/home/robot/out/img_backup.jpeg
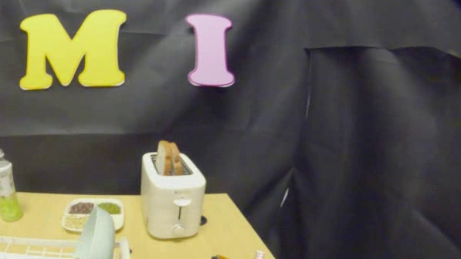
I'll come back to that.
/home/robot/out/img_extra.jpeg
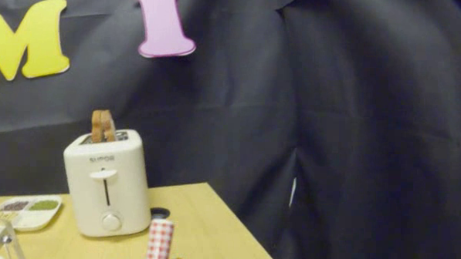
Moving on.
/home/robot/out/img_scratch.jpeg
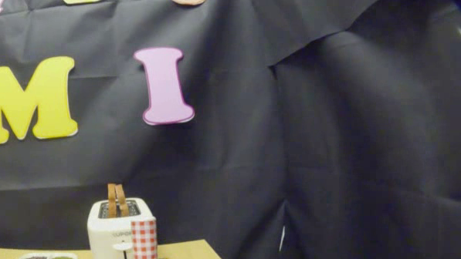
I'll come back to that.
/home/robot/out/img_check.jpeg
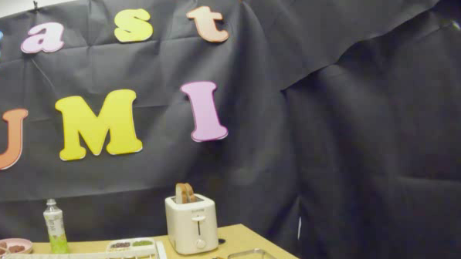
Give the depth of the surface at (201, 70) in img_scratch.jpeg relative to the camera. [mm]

The surface at (201, 70) in img_scratch.jpeg lies at roughly 855 mm from the camera.

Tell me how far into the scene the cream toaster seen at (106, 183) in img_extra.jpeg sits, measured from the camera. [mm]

Looking through the camera, the cream toaster seen at (106, 183) in img_extra.jpeg is about 314 mm away.

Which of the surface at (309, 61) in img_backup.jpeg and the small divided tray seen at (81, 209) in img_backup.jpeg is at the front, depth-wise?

The nearer to the camera, of the surface at (309, 61) in img_backup.jpeg and the small divided tray seen at (81, 209) in img_backup.jpeg, is the small divided tray seen at (81, 209) in img_backup.jpeg.

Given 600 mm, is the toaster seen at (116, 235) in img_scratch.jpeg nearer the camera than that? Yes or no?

yes

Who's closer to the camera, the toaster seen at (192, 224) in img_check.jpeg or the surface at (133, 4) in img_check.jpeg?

In the depth comparison of the toaster seen at (192, 224) in img_check.jpeg and the surface at (133, 4) in img_check.jpeg, the closer one is the toaster seen at (192, 224) in img_check.jpeg.

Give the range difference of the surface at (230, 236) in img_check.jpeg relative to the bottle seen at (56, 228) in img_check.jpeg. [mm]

The camera's distance to the surface at (230, 236) in img_check.jpeg is greater than its distance to the bottle seen at (56, 228) in img_check.jpeg by 216 mm.

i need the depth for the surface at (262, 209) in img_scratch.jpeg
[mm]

From the lens, the surface at (262, 209) in img_scratch.jpeg is about 843 mm away.

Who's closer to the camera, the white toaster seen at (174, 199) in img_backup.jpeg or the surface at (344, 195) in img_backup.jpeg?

Of the white toaster seen at (174, 199) in img_backup.jpeg and the surface at (344, 195) in img_backup.jpeg, the shallower in depth is the white toaster seen at (174, 199) in img_backup.jpeg.

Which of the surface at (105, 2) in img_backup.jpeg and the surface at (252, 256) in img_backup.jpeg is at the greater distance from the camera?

From the camera's viewpoint, the farther of the surface at (105, 2) in img_backup.jpeg and the surface at (252, 256) in img_backup.jpeg is the surface at (105, 2) in img_backup.jpeg.

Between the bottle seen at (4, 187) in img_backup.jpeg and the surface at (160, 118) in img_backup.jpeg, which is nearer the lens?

In the depth comparison of the surface at (160, 118) in img_backup.jpeg and the bottle seen at (4, 187) in img_backup.jpeg, the closer one is the bottle seen at (4, 187) in img_backup.jpeg.

